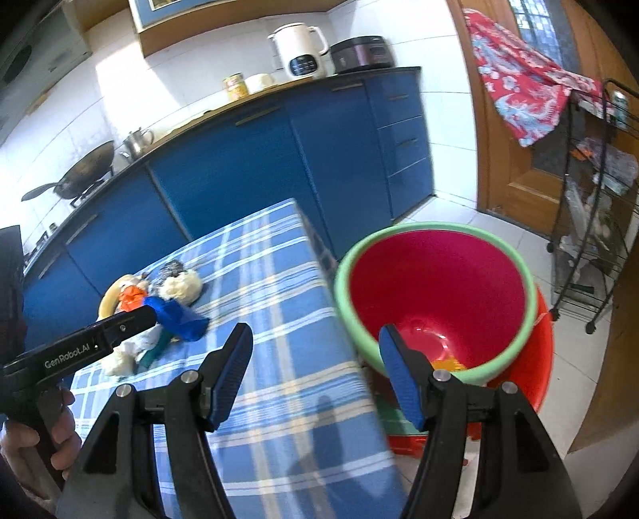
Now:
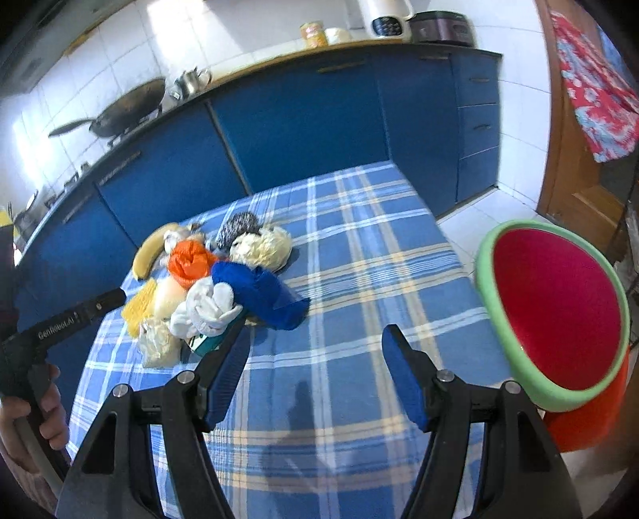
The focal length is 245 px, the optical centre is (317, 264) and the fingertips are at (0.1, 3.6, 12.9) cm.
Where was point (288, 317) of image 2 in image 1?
[191, 330]
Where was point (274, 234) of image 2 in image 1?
[187, 274]
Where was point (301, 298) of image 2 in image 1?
[202, 318]
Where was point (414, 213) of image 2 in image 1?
[294, 241]
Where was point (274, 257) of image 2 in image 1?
[187, 292]
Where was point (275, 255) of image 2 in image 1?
[187, 290]
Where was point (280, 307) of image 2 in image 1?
[183, 324]
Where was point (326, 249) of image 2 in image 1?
[225, 281]
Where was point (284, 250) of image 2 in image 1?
[195, 286]
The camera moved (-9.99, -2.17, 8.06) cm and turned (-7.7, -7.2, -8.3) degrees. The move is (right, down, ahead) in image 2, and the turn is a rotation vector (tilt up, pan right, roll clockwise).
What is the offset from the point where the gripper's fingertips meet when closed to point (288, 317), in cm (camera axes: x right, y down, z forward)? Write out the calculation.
In image 1: (191, 330)
Lens distortion: too large to triangulate
Depth by eye ≈ 20.5 cm
Right of the camera = (x − centre x) × depth ÷ focal length = (288 − 317) × 20.5 ÷ 245 = -2.4 cm
Down from the camera = (y − centre y) × depth ÷ focal length = (317 − 264) × 20.5 ÷ 245 = 4.4 cm
From the fingertips = (right, down, depth) − fingertips = (-2.4, 4.4, 20.5) − (0.1, 3.6, 12.9) = (-2.5, 0.8, 7.6) cm
If I closed now, would that point be between the fingertips? no
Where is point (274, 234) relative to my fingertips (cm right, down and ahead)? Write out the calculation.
In image 1: (187, 274)
Lens distortion: too large to triangulate
Depth by eye ≈ 25.9 cm
Right of the camera = (x − centre x) × depth ÷ focal length = (274 − 317) × 25.9 ÷ 245 = -4.5 cm
Down from the camera = (y − centre y) × depth ÷ focal length = (234 − 264) × 25.9 ÷ 245 = -3.2 cm
From the fingertips = (right, down, depth) − fingertips = (-4.5, -3.2, 25.9) − (0.1, 3.6, 12.9) = (-4.6, -6.8, 13.0) cm
If I closed now, would that point be between the fingertips? no
